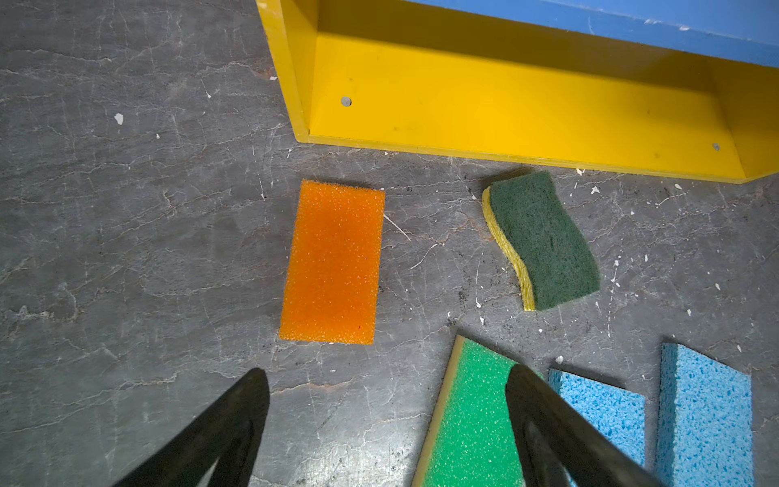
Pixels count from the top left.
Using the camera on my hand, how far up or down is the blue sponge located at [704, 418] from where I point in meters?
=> 0.147 down
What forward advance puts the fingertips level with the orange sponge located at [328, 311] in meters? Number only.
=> 0.091
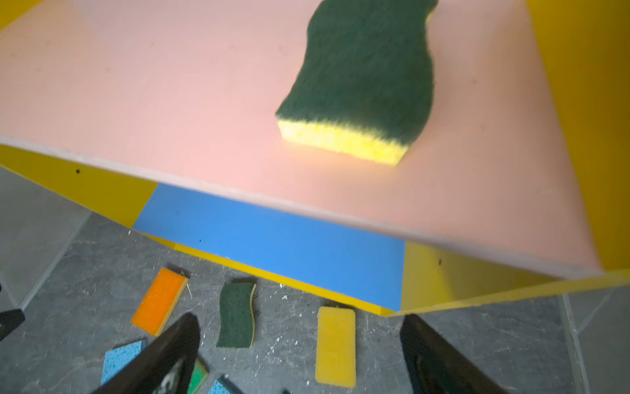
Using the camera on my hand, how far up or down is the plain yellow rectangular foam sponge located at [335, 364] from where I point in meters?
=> 0.327 down
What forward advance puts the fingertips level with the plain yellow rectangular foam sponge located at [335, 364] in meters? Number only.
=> 0.160
